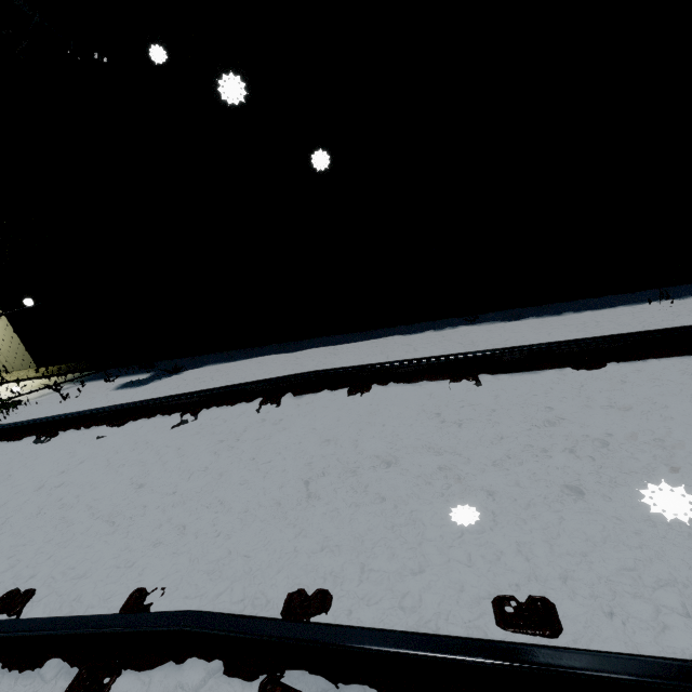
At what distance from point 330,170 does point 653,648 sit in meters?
5.16

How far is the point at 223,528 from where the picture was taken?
198 cm

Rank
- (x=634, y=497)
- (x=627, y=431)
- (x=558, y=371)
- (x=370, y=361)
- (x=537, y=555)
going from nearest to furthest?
(x=537, y=555) → (x=634, y=497) → (x=627, y=431) → (x=558, y=371) → (x=370, y=361)

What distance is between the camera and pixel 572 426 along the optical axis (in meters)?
2.09

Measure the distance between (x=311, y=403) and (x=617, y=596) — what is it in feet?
7.47

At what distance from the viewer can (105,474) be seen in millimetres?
2789

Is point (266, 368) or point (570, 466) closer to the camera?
point (570, 466)

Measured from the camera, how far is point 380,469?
2129 millimetres

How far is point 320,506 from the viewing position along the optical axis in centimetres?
194

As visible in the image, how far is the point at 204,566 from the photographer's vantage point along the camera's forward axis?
69.4 inches

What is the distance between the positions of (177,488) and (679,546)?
8.87ft

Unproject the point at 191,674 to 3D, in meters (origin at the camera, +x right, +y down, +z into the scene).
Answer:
(-0.58, 1.24, 1.30)

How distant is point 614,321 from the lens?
3211mm

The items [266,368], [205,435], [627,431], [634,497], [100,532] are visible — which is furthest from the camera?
[266,368]

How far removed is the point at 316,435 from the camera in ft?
8.55

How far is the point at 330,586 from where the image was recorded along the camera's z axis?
4.92ft

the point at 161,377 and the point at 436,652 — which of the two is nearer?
the point at 436,652

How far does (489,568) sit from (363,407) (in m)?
1.48

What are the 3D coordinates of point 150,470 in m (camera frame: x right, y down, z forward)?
(-1.53, 0.98, 2.71)

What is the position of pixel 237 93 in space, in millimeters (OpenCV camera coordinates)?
(-519, -1206, 1653)

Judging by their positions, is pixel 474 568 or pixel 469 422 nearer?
pixel 474 568

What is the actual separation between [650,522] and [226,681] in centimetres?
180

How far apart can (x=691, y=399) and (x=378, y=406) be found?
6.41 ft
